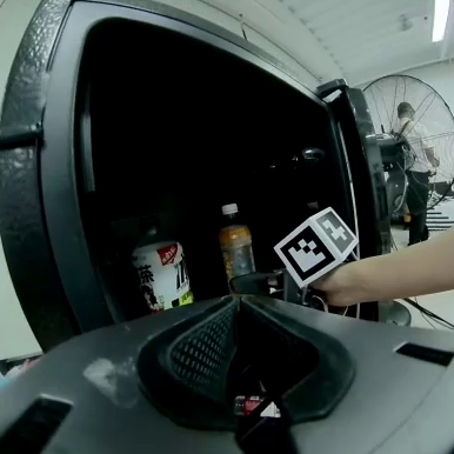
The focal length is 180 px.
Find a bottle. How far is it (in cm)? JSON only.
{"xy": [234, 236], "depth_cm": 31.3}
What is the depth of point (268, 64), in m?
0.145
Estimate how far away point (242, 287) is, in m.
0.282
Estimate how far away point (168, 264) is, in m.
0.239
